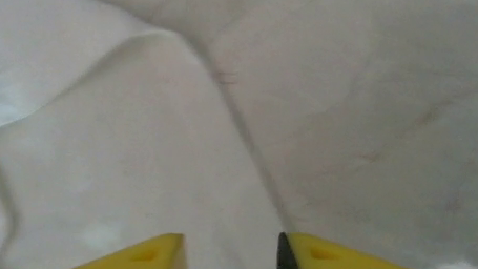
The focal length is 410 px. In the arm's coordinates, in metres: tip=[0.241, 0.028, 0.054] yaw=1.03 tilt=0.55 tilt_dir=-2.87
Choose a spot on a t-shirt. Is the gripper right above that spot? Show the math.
T-shirt: at (85, 162)
Where the gripper would land: (289, 196)
Offset right in the picture ≈ -0.086 m
Offset up in the picture ≈ 0.004 m
Picture right, in the arm's axes = (cos(yaw), sin(yaw)) = (cos(1.03), sin(1.03)) = (0.515, 0.857)
Picture up, in the arm's axes = (-sin(yaw), cos(yaw)) = (-0.857, 0.515)
Move = offset right × picture right + offset up × picture up = -0.086 × (0.515, 0.857) + 0.004 × (-0.857, 0.515) = (-0.048, -0.072) m
Target = tip + move = (0.241, 0.028) + (-0.048, -0.072) = (0.193, -0.044) m
Distance to move = √((-0.048)² + (-0.072)²) = 0.087 m
Lined up (within 0.02 m)? 0.087 ≥ 0.02, so no
